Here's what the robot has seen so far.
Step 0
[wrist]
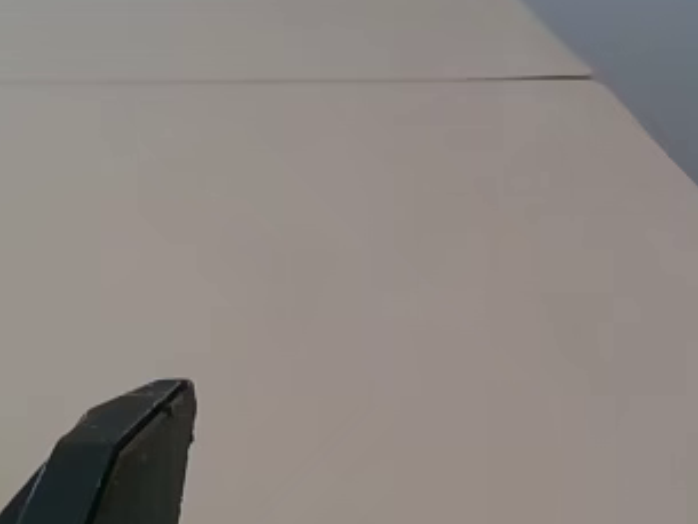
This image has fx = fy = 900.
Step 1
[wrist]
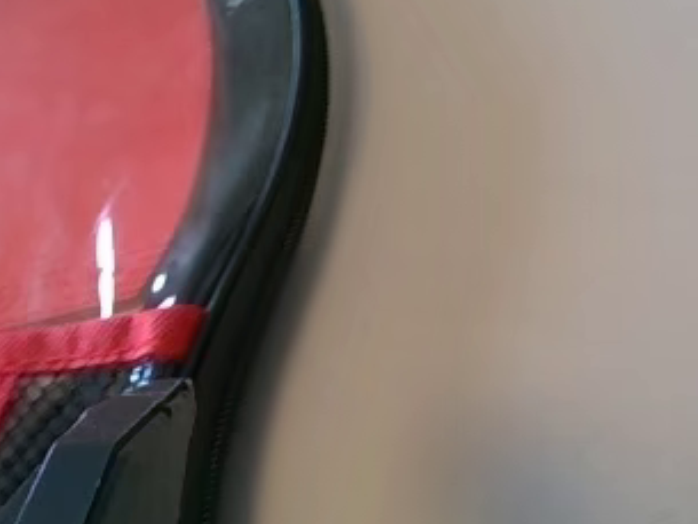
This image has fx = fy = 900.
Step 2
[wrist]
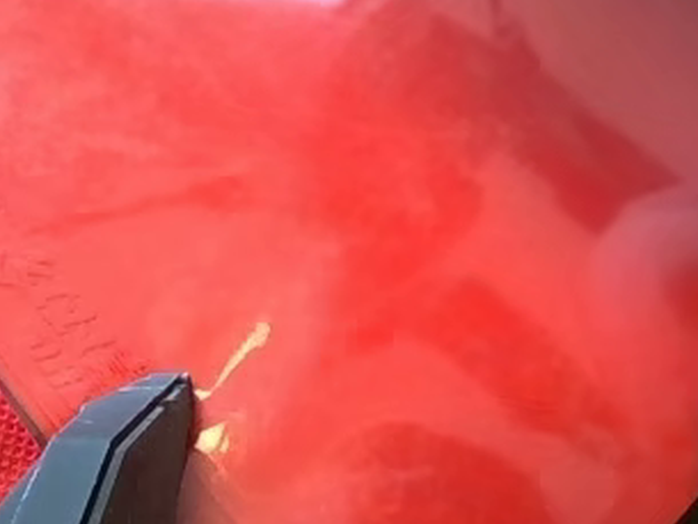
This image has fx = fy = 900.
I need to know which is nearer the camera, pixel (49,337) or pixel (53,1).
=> pixel (49,337)
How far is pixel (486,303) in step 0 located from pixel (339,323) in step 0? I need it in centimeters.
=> It's about 4.9 centimetres.
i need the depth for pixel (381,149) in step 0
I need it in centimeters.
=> 38.1 centimetres or so.
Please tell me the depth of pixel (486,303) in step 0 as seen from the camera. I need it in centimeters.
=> It's 28.9 centimetres away.
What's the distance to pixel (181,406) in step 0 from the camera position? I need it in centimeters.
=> Around 10.8 centimetres.
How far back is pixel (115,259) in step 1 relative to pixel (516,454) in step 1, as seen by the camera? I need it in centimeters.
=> Pixel (115,259) in step 1 sits 4.6 centimetres further back.
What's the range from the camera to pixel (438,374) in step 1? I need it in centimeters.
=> Pixel (438,374) in step 1 sits about 18.6 centimetres away.
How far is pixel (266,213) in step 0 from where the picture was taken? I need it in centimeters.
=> Estimated at 33.2 centimetres.
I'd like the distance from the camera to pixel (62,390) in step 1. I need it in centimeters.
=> The depth is 20.1 centimetres.
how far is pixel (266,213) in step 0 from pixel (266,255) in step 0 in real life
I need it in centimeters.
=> Approximately 2.9 centimetres.
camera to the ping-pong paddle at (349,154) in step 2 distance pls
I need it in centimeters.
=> Around 14.3 centimetres.
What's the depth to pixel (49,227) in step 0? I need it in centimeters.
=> Around 31.7 centimetres.
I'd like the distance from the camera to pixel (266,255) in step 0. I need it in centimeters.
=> 30.8 centimetres, roughly.
